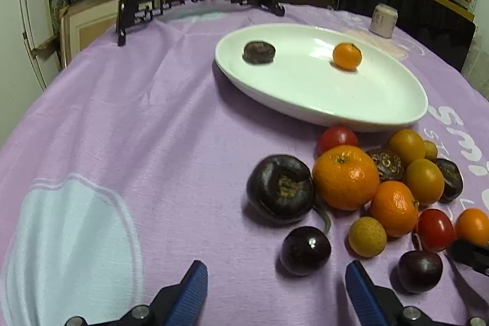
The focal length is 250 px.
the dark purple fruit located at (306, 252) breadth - 2.7 cm.
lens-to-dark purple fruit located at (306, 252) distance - 12.0 cm.
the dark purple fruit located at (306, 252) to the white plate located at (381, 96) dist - 24.1 cm.
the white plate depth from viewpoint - 26.6 cm.
